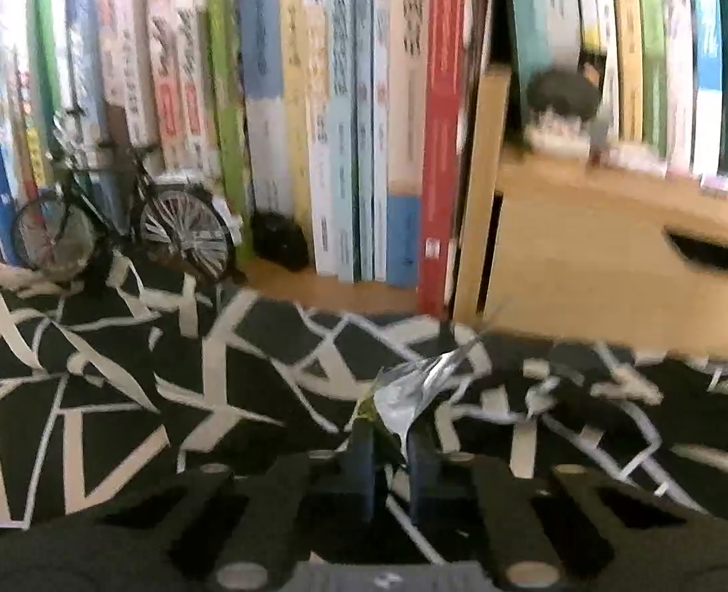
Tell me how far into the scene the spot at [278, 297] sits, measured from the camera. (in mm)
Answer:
297 millimetres.
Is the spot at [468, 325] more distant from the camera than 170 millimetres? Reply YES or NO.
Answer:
YES.
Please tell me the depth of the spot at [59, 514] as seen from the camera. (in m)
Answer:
Its depth is about 0.153 metres.
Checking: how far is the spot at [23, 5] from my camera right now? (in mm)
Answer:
Roughly 223 millimetres.
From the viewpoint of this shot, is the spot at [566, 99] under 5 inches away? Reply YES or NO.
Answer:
NO.
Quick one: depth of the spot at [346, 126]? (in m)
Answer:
Maybe 0.256 metres.
